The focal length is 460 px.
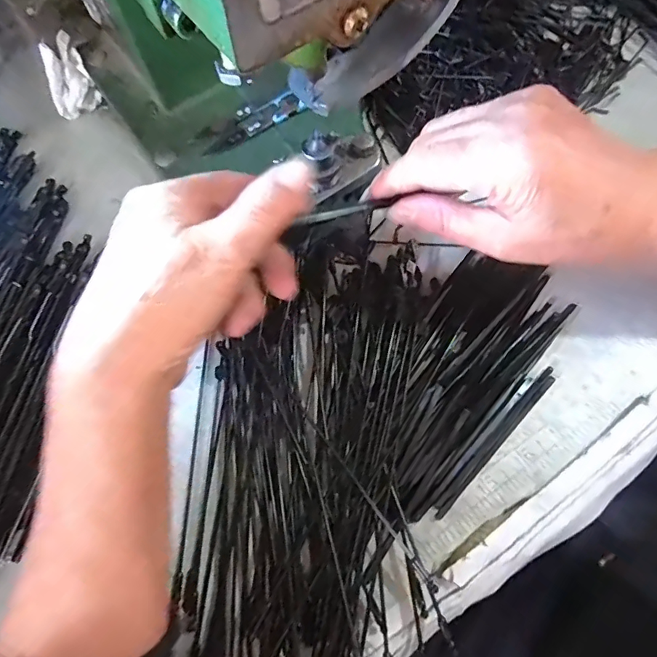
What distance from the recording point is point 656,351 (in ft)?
0.852

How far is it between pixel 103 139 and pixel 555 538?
0.375 meters

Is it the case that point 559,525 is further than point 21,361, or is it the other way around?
point 21,361

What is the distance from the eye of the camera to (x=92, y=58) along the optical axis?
319mm

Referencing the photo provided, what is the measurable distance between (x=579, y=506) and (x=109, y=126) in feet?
1.251

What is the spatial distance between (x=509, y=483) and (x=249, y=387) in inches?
5.79

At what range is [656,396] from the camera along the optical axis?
0.822ft

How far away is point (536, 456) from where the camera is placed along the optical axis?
24.4 cm

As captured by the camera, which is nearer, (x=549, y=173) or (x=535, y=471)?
(x=549, y=173)

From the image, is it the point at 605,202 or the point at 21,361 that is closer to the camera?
the point at 605,202

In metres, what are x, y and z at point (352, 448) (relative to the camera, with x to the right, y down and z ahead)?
(0.012, 0.062, 0.237)

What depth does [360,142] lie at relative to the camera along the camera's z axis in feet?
0.880

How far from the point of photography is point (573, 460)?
0.241 metres

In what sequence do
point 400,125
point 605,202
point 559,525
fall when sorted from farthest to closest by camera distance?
1. point 400,125
2. point 559,525
3. point 605,202

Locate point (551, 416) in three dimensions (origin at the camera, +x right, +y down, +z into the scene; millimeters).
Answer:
(121, 48, 251)

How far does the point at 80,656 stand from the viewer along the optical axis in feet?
0.475

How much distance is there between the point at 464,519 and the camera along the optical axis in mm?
236

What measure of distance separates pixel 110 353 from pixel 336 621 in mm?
160

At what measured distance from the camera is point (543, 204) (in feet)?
0.623

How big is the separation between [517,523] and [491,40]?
12.45 inches

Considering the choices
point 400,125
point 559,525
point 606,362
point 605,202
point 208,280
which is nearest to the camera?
point 208,280

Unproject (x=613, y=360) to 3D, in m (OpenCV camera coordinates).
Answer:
(0.159, 0.018, 0.258)

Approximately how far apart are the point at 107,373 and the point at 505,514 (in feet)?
0.653
